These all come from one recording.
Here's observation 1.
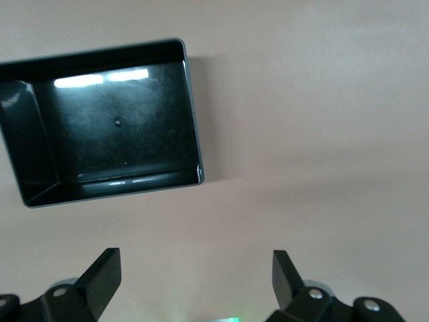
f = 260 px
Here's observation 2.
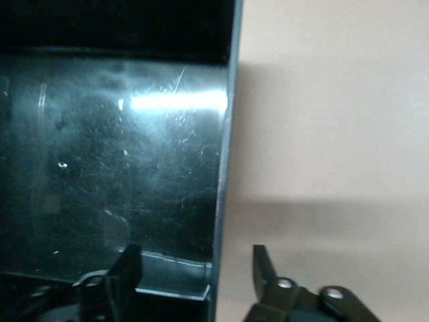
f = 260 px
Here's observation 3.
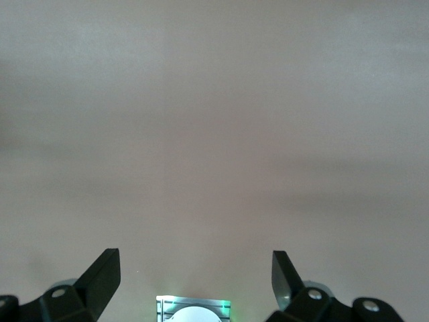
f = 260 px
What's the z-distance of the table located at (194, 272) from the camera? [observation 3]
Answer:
roughly 0.658 m
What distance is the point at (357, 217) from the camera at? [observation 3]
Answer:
roughly 0.602 m
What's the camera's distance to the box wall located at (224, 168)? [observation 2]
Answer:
roughly 0.123 m
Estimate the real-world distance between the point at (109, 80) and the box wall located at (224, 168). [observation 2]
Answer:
roughly 0.160 m
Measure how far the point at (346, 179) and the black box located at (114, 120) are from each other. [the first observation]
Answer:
roughly 0.506 m
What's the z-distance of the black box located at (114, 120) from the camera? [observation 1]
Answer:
roughly 0.521 m
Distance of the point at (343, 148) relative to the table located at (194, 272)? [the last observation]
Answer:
roughly 0.464 m
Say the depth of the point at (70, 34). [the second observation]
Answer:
roughly 0.201 m
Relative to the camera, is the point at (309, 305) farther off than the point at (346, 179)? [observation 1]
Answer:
nope
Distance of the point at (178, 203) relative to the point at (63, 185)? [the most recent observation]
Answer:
roughly 0.275 m
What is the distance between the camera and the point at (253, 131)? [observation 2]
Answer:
roughly 0.233 m
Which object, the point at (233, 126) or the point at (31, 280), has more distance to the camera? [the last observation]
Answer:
the point at (31, 280)
